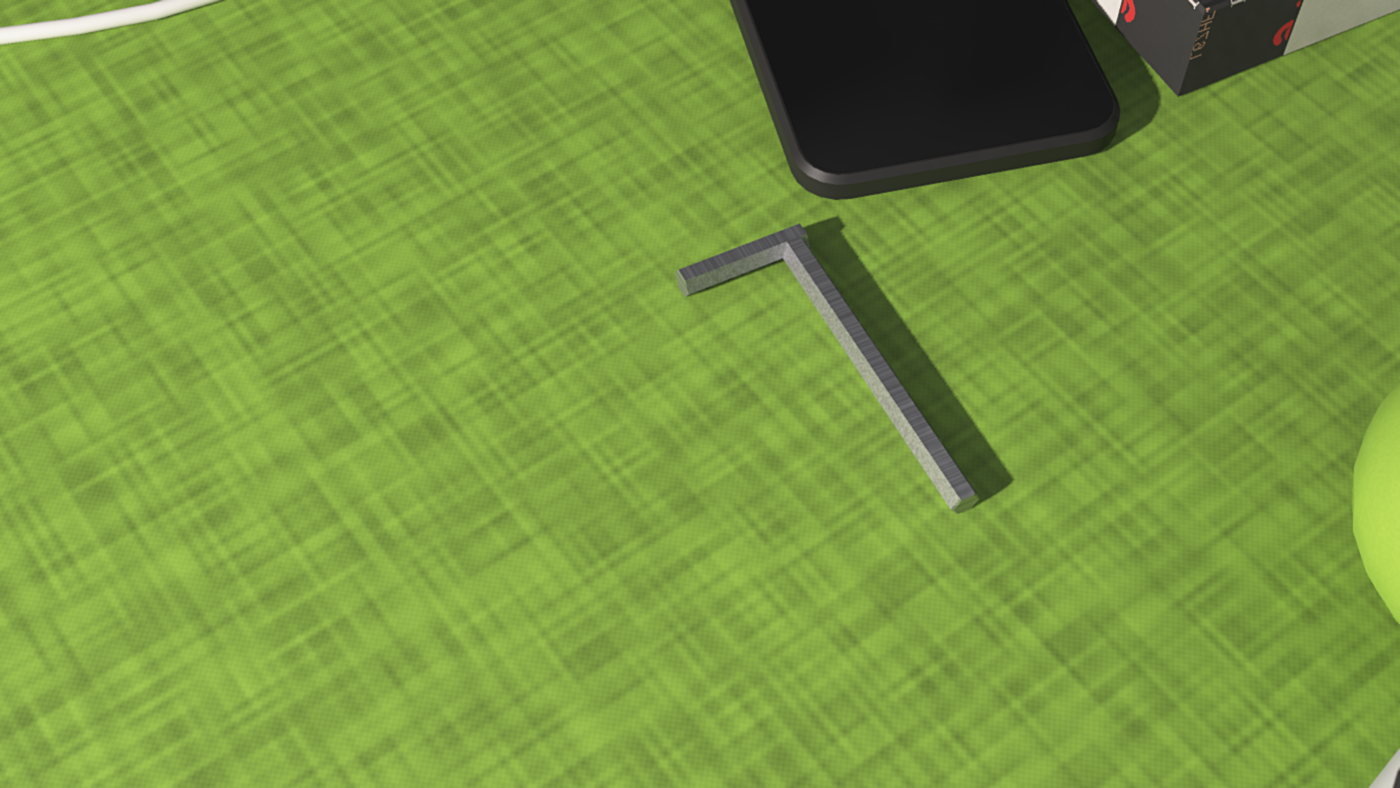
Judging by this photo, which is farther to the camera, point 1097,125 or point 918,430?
point 1097,125

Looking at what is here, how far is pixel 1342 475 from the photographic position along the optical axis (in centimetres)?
36.0

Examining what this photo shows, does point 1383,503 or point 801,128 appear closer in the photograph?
point 1383,503

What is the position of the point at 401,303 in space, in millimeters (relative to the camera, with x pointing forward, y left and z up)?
(383, 63, 19)

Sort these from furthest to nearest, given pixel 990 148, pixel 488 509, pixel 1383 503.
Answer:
pixel 990 148 > pixel 488 509 > pixel 1383 503

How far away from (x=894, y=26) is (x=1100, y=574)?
0.470 ft

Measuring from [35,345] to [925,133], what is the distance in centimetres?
19.5

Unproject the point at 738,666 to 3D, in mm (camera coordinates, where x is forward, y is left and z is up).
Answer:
(336, -7, -50)

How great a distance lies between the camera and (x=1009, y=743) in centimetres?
32.7

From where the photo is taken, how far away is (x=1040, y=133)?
0.401m

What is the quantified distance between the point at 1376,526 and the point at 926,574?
81 millimetres

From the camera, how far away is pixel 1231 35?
40.9 centimetres

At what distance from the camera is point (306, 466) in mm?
360

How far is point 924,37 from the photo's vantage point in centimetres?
41.8

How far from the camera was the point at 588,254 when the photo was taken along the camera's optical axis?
0.391m

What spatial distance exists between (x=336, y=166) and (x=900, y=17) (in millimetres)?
134

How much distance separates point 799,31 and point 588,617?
154 mm

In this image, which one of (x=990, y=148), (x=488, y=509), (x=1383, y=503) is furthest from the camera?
(x=990, y=148)

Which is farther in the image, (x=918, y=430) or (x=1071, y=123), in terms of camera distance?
(x=1071, y=123)

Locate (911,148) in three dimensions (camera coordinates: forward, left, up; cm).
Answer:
(39.8, -4.6, 5.4)

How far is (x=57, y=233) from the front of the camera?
15.50 inches

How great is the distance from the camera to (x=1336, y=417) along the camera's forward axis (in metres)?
0.368

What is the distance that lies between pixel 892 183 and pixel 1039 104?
3.9cm
